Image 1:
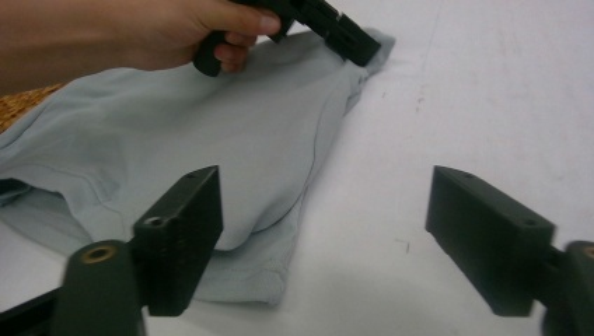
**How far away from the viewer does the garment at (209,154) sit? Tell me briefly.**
Its depth is about 22 centimetres.

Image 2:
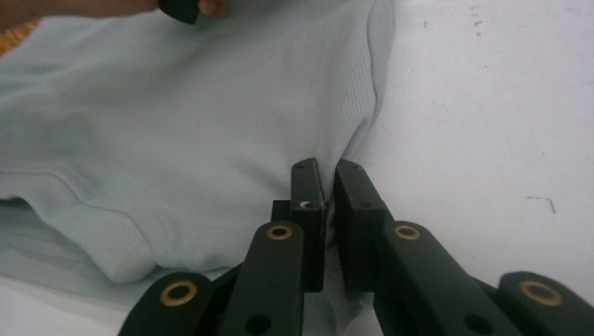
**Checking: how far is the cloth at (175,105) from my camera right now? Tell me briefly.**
Around 19 centimetres.

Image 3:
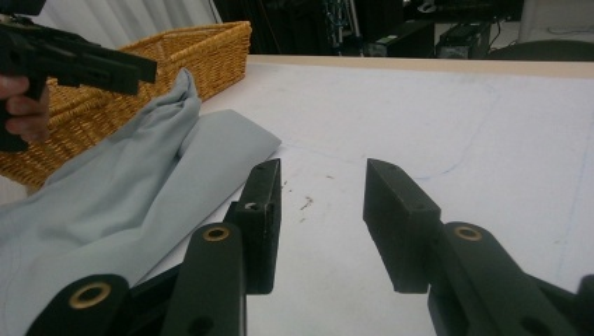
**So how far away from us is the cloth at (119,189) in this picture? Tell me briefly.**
Close to 27 centimetres.

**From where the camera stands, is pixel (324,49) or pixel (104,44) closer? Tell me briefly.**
That would be pixel (104,44).

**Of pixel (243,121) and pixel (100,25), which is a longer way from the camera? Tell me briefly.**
It would be pixel (100,25).

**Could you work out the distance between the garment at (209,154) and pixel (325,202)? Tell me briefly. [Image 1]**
That's roughly 10 centimetres.

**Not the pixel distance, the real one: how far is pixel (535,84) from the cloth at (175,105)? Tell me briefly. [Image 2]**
Around 19 centimetres.

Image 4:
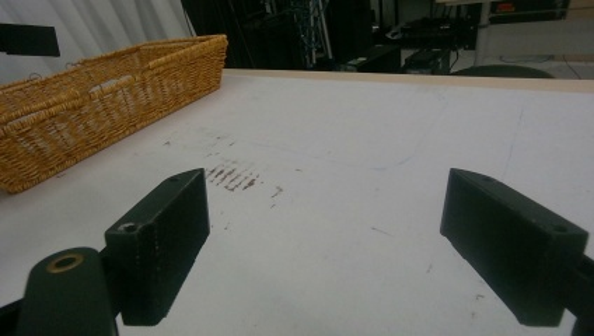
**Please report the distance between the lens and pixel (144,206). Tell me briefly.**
About 7 centimetres from the camera.

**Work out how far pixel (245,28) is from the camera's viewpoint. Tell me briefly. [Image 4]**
It's roughly 174 centimetres from the lens.

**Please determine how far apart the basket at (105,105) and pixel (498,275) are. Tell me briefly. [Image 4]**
I get 46 centimetres.

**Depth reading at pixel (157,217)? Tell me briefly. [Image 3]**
Approximately 24 centimetres.

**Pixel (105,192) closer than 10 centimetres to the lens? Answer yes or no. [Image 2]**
No

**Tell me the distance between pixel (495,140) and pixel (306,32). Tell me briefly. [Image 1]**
18 centimetres or so.

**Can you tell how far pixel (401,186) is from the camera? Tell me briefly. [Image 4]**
I'd estimate 24 centimetres.

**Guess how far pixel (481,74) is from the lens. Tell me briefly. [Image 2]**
14 centimetres.

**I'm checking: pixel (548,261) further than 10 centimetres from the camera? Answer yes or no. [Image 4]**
No

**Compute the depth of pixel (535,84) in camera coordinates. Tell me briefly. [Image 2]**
It's 13 centimetres away.

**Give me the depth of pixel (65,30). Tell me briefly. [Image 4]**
Pixel (65,30) sits about 149 centimetres away.

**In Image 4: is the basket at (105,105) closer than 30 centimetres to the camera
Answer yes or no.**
No

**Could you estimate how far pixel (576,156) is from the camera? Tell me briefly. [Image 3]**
About 22 centimetres.

